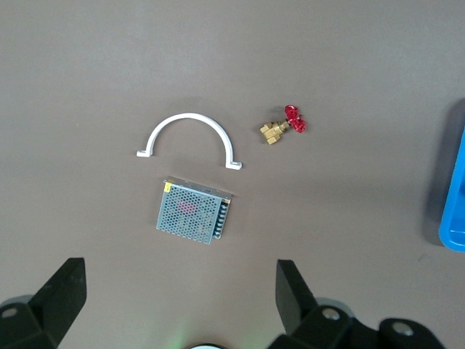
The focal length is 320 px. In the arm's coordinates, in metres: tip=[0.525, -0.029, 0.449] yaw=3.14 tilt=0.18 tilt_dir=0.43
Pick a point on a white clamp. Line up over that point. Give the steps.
White clamp: at (232, 164)
Going straight down, the gripper lands at: (236, 148)
Error right in the image ~ -0.005 m
Error up in the image ~ -0.027 m
Image right, in the arm's axes = (cos(yaw), sin(yaw)) = (cos(3.14), sin(3.14)) = (-1.000, 0.002)
Image up, in the arm's axes = (-sin(yaw), cos(yaw)) = (-0.002, -1.000)
Move = error right * image right + error up * image up = -0.005 * (-1.000, 0.002) + (-0.027) * (-0.002, -1.000) = (0.005, 0.027) m
New position = tip + move = (0.525, -0.029) + (0.005, 0.027) = (0.530, -0.002) m
Distance to move = sqrt(0.005**2 + 0.027**2) = 0.027 m
Lined up before moving (within 0.02 m)? 0.027 >= 0.02, so no
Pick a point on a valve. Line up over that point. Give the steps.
Valve: at (273, 131)
Going straight down, the gripper lands at: (236, 148)
Error right in the image ~ 0.067 m
Error up in the image ~ 0.033 m
Image right, in the arm's axes = (cos(yaw), sin(yaw)) = (cos(3.14), sin(3.14)) = (-1.000, 0.002)
Image up, in the arm's axes = (-sin(yaw), cos(yaw)) = (-0.002, -1.000)
Move = error right * image right + error up * image up = 0.067 * (-1.000, 0.002) + 0.033 * (-0.002, -1.000) = (-0.067, -0.033) m
New position = tip + move = (0.525, -0.029) + (-0.067, -0.033) = (0.458, -0.062) m
Distance to move = sqrt((-0.067)**2 + (-0.033)**2) = 0.075 m
Lined up before moving (within 0.02 m)? 0.075 >= 0.02, so no
